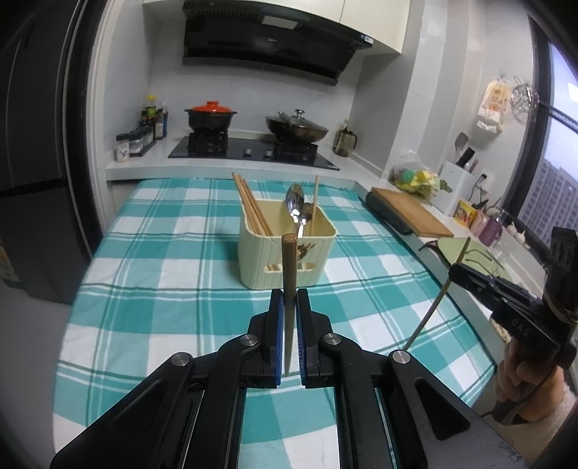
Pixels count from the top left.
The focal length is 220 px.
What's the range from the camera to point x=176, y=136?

1031 mm

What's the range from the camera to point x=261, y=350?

75 mm

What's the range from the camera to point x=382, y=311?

413 mm

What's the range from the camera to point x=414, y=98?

797 mm

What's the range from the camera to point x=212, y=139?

893 mm

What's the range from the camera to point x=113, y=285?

319 mm

